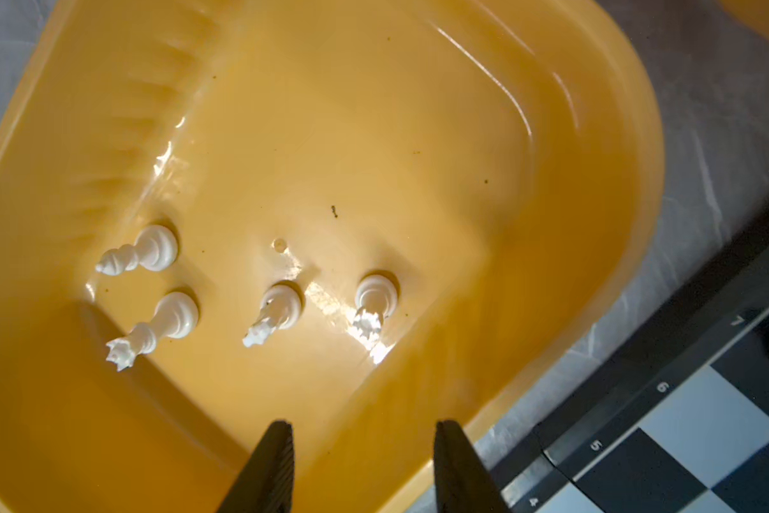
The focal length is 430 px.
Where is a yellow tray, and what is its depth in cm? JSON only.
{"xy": [323, 78], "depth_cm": 17.5}
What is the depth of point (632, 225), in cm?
10.1
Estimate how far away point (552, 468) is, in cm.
16.6
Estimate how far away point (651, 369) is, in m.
0.15
